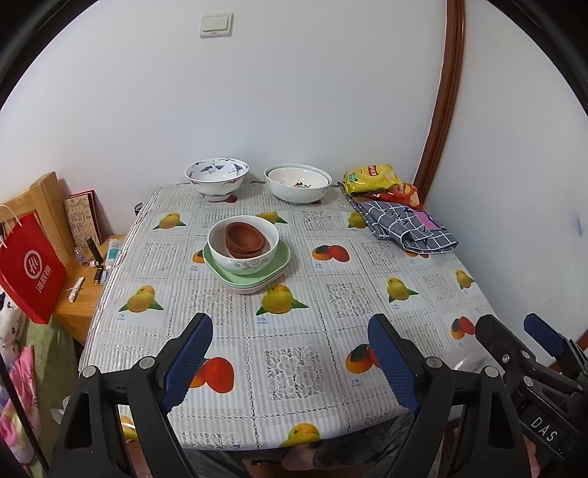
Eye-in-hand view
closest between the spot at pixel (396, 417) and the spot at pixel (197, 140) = the spot at pixel (396, 417)
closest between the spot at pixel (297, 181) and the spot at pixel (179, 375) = the spot at pixel (179, 375)
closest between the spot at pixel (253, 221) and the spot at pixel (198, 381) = the spot at pixel (198, 381)
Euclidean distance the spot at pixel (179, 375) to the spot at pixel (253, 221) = 36.4 cm
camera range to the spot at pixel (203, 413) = 22.2 cm
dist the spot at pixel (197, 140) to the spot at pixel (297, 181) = 34.2 cm
